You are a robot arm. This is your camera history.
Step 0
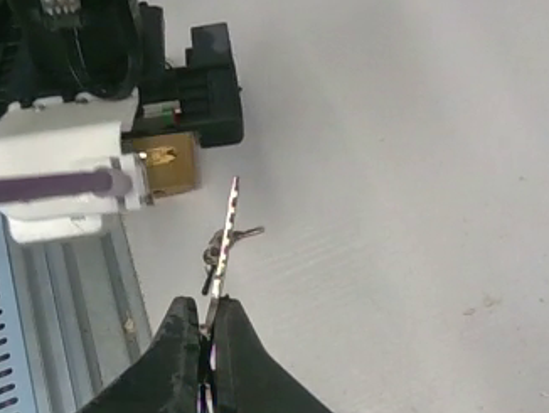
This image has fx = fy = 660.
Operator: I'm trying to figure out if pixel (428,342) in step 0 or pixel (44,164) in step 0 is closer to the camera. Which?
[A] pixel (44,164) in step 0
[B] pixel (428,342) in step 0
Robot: [A]
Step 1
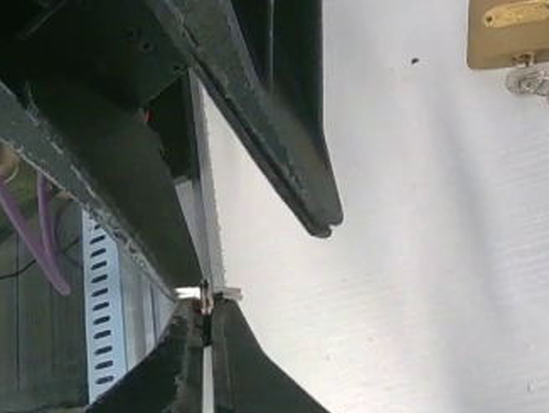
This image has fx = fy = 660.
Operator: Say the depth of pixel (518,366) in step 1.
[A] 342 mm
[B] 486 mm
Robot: [A]
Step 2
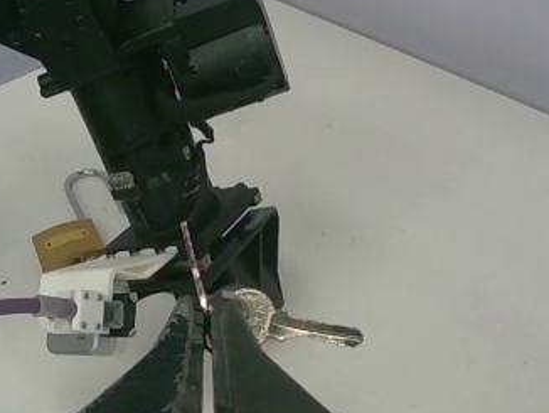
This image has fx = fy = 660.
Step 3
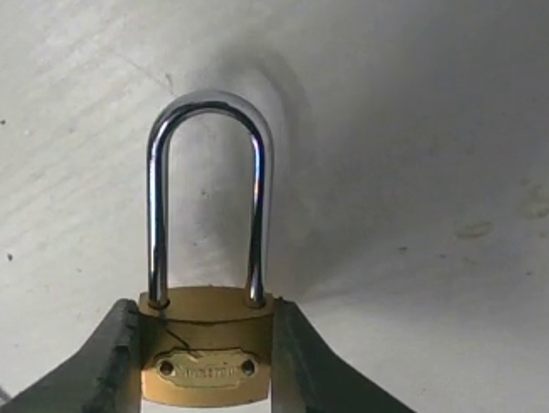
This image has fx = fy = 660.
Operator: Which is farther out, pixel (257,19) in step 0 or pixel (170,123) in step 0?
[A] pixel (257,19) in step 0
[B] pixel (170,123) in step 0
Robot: [A]
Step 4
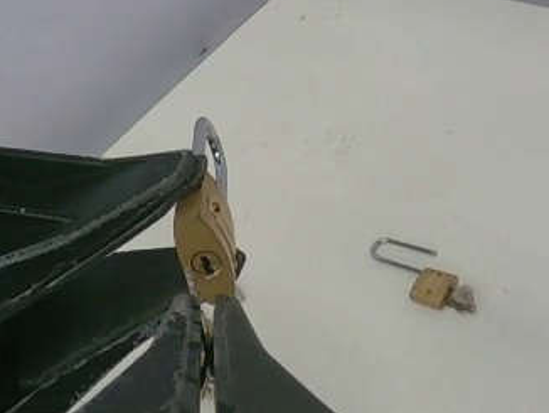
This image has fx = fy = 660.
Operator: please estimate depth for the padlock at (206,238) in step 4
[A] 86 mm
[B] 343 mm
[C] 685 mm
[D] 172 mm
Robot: [D]
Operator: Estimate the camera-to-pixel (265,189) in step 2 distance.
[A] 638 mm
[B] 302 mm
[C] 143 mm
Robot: [A]
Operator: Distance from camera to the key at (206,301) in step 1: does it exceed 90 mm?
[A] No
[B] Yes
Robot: [B]
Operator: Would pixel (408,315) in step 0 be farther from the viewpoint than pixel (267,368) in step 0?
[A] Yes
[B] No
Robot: [A]
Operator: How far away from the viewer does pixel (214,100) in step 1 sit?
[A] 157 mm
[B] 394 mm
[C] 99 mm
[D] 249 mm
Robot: [A]
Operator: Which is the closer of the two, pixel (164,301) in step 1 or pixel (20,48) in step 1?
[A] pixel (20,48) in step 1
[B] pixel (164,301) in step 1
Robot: [A]
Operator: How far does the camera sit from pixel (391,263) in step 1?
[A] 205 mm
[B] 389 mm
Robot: [B]
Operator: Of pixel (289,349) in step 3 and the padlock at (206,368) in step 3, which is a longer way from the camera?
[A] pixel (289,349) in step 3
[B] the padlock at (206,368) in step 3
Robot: [B]
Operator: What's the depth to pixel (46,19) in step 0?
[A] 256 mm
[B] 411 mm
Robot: [A]
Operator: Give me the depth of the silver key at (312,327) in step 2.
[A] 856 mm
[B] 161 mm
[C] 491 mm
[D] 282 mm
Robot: [C]
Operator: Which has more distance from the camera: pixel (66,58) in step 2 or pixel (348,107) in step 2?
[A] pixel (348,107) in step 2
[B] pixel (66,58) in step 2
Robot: [A]
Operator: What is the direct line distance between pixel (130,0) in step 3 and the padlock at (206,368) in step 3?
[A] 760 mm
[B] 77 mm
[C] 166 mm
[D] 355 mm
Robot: [B]
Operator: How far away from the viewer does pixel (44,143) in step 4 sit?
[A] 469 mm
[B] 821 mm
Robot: [B]
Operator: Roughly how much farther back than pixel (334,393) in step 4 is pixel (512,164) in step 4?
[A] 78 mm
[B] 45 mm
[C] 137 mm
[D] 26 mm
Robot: [A]
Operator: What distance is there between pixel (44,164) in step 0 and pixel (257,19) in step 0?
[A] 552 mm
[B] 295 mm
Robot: [B]
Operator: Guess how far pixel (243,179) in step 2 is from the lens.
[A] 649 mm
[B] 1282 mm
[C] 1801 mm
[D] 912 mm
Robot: [A]
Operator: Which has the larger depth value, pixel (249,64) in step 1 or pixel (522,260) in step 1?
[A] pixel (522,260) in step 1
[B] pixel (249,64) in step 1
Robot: [A]
